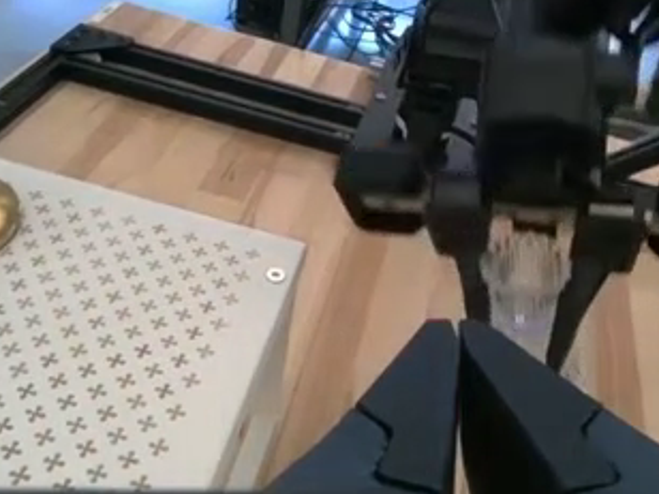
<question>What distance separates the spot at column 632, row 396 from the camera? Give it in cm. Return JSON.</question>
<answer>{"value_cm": 53.6}</answer>
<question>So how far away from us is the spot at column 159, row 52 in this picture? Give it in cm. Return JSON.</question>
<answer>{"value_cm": 77.6}</answer>
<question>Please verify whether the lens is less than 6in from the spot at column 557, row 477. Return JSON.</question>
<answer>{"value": true}</answer>
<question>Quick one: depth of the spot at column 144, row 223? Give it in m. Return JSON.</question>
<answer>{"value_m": 0.372}</answer>
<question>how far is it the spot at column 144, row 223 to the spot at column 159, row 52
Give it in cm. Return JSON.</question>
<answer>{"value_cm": 46.0}</answer>
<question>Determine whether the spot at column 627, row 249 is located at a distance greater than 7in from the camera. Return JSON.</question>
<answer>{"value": true}</answer>
